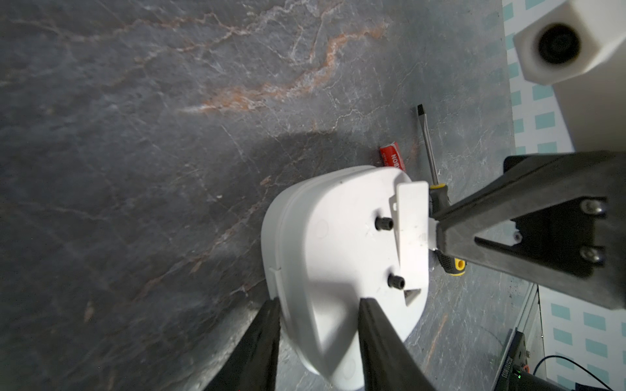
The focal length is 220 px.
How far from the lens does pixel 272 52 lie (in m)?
0.119

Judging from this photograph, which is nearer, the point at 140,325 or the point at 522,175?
the point at 140,325

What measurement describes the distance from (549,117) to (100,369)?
71.7cm

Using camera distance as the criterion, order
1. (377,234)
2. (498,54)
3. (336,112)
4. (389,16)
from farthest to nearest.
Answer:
(498,54)
(389,16)
(336,112)
(377,234)

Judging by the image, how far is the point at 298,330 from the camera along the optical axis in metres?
0.090

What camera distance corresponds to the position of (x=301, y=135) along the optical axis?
0.129 metres

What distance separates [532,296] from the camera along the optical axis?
48.5 cm

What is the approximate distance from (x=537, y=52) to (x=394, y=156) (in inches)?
3.56

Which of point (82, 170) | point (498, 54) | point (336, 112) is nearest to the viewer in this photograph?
point (82, 170)

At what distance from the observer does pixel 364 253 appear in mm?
102

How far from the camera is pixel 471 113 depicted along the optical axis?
1.001 feet

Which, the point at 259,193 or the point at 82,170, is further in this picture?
the point at 259,193

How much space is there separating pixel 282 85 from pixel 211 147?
0.052 metres

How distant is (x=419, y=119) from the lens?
21.0cm

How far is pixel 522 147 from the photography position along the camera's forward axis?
49.8 centimetres

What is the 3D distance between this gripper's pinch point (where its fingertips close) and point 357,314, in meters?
0.018

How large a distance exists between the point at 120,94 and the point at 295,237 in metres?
0.082

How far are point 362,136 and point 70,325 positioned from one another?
165 millimetres

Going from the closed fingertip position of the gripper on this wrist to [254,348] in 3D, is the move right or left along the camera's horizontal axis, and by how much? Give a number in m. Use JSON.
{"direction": "left", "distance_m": 0.019}

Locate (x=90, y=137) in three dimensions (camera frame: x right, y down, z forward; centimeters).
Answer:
(-7.8, -1.7, 7.5)

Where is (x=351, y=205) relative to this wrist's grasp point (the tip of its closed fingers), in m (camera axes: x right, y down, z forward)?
(0.016, -0.044, 0.003)

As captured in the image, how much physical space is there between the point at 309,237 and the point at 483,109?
389 millimetres

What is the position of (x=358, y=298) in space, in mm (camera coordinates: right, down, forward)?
(19, 46, 98)

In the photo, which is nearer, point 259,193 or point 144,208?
point 144,208

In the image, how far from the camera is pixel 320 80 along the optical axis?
0.458ft

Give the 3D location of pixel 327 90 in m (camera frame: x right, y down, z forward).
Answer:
(0.008, -0.060, 0.143)

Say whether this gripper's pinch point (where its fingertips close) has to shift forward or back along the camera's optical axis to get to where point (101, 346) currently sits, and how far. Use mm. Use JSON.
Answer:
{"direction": "back", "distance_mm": 20}
